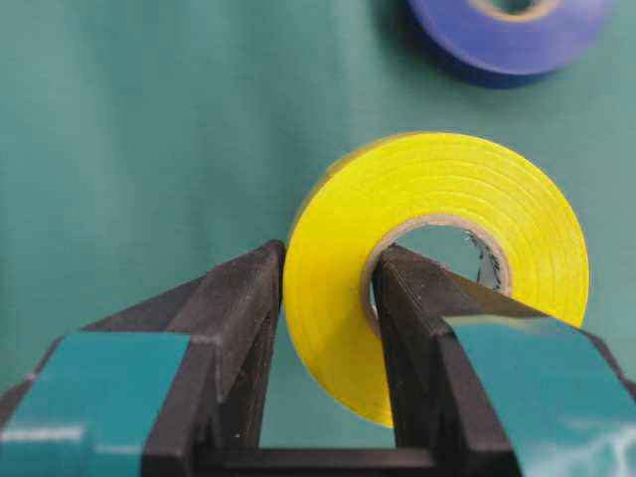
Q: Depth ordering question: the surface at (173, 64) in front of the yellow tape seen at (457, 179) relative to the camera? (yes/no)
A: no
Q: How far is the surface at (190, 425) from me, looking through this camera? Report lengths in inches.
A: 2.8 in
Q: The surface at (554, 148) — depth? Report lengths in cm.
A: 23.7 cm
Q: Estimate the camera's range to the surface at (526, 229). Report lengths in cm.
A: 13.2 cm
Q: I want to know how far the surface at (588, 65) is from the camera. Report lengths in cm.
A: 24.0 cm
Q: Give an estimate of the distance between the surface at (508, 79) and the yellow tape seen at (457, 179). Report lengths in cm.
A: 11.3 cm
